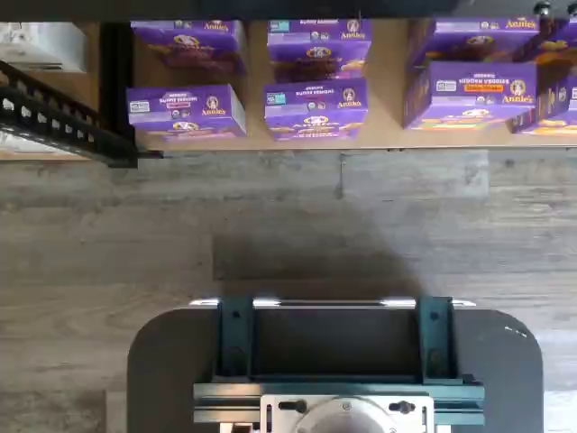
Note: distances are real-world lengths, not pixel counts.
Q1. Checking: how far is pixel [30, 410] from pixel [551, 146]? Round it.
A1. 107 cm

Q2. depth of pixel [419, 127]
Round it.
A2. 90 cm

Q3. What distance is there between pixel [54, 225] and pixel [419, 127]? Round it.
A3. 69 cm

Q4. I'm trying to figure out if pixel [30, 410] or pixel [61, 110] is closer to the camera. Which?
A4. pixel [61, 110]

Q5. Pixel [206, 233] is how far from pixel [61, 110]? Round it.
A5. 38 cm

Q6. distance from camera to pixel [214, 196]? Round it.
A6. 102 cm

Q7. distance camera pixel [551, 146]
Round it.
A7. 95 cm

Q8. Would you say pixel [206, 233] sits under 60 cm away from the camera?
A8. nope

